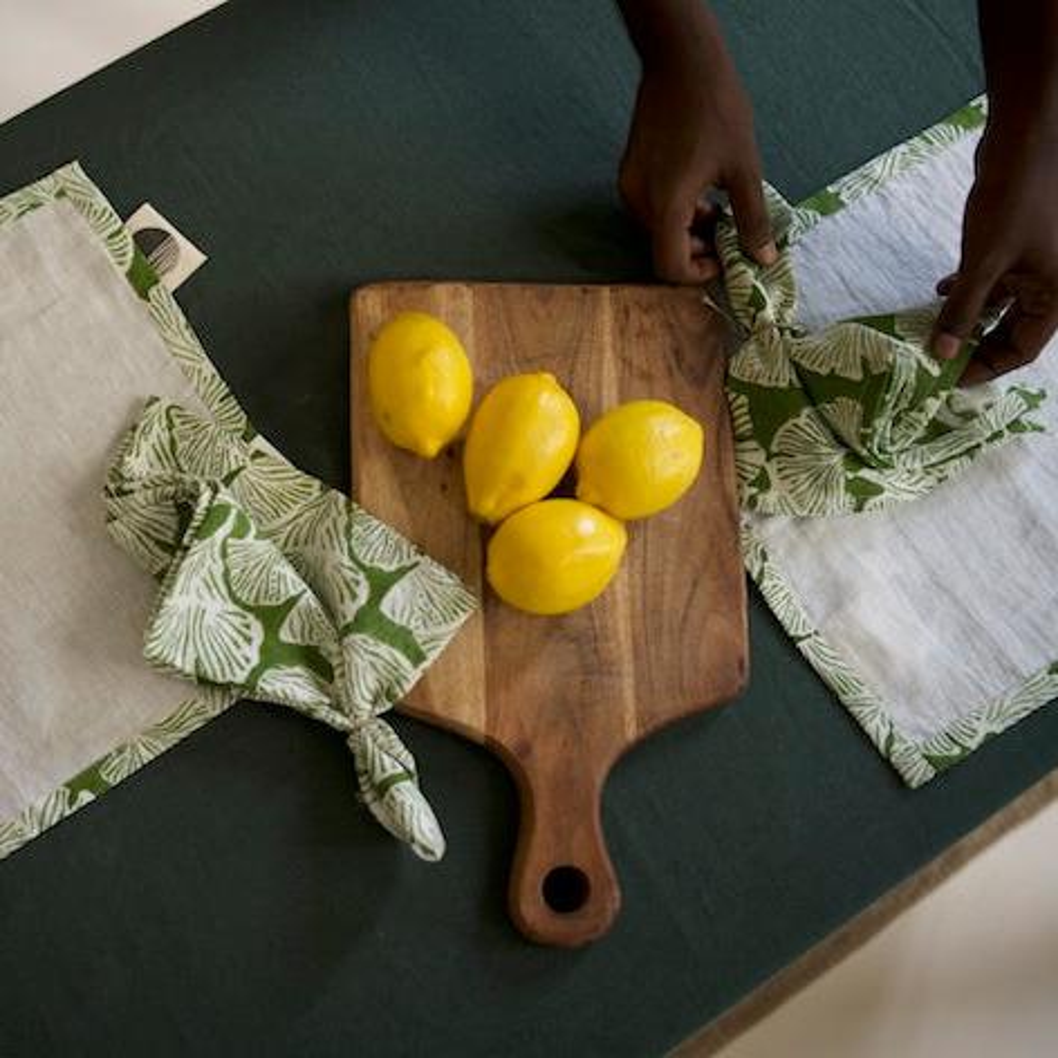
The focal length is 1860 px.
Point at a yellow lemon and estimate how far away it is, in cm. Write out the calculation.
Location: (518, 444)
Endpoints: (483, 518), (552, 375)
Apparent size = √((552 - 483)² + (518 - 375)²) = 159 px
Physical size ≈ 8.5 cm
Depth = focal length · physical size / apparent size = 1860 · 8.5 / 159 = 99.4 cm
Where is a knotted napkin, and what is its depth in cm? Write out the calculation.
Location: (285, 592)
Endpoints: (133, 427), (442, 852)
Apparent size = √((442 - 133)² + (852 - 427)²) = 525 px
Physical size ≈ 28.4 cm
Depth = focal length · physical size / apparent size = 1860 · 28.4 / 525 = 100.6 cm
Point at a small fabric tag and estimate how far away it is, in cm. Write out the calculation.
Location: (164, 247)
Endpoints: (135, 211), (189, 276)
Apparent size = √((189 - 135)² + (276 - 211)²) = 85 px
Physical size ≈ 4.9 cm
Depth = focal length · physical size / apparent size = 1860 · 4.9 / 85 = 107.2 cm
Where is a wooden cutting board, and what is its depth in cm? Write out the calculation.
Location: (595, 646)
Endpoints: (559, 288), (590, 938)
Apparent size = √((590 - 559)² + (938 - 288)²) = 651 px
Physical size ≈ 36.1 cm
Depth = focal length · physical size / apparent size = 1860 · 36.1 / 651 = 103.1 cm
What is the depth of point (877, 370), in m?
1.024
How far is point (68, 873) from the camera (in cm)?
100.1
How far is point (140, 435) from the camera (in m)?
1.024
